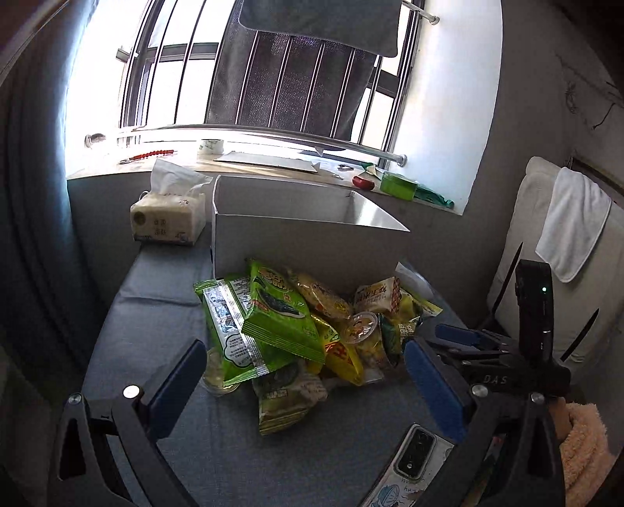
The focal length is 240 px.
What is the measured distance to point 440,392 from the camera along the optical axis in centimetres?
7.0

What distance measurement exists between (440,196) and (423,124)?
1.262 feet

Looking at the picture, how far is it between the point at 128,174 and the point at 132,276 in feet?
0.867

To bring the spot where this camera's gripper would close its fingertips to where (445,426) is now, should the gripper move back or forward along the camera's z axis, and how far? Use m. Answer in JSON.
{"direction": "back", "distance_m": 0.070}

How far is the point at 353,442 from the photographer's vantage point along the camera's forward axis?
182mm

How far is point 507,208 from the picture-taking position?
69.8cm

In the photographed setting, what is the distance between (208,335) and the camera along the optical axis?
256 mm

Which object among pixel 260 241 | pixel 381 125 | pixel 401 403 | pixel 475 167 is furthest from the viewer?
pixel 381 125

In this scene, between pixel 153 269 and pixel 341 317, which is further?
pixel 153 269

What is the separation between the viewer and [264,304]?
0.651 feet

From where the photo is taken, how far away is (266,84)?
691 millimetres

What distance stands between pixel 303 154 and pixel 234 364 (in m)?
0.958

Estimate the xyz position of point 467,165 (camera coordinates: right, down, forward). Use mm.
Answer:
(550, -358, 630)

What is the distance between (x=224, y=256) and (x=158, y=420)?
0.241 m

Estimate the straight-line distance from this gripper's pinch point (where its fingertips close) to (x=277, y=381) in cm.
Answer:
8.9

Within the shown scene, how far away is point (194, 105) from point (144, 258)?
2.276 feet

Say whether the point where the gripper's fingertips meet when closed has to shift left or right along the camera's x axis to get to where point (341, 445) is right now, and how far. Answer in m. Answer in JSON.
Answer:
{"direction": "right", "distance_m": 0.032}

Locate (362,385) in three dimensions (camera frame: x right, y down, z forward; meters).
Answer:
(0.062, 0.129, 0.241)

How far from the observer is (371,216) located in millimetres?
444

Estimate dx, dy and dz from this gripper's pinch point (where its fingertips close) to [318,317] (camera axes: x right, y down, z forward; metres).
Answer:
(0.012, 0.017, 0.131)

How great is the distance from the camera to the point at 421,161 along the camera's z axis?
86.2 cm

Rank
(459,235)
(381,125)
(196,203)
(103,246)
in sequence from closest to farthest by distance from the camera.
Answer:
(196,203), (103,246), (459,235), (381,125)

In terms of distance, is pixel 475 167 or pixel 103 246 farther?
pixel 475 167

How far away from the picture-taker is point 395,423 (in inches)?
8.00

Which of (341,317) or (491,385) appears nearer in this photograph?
(491,385)

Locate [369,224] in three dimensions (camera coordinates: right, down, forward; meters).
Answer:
(0.121, -0.088, 0.449)

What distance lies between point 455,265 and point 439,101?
68.2 centimetres
